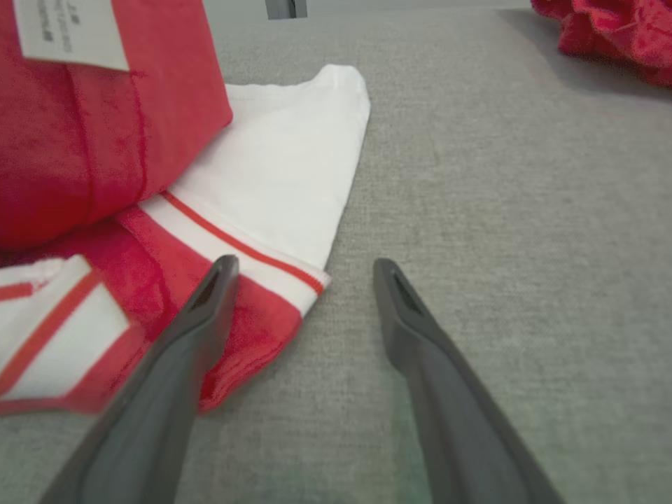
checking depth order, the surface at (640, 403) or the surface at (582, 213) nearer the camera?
the surface at (640, 403)
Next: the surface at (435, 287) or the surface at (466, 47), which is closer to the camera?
the surface at (435, 287)
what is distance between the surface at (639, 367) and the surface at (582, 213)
5.5 centimetres
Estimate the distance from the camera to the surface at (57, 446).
8.5 centimetres
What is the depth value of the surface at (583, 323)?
10.2 centimetres
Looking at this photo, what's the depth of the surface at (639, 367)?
9.5 centimetres
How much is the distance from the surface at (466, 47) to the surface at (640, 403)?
20.3 centimetres
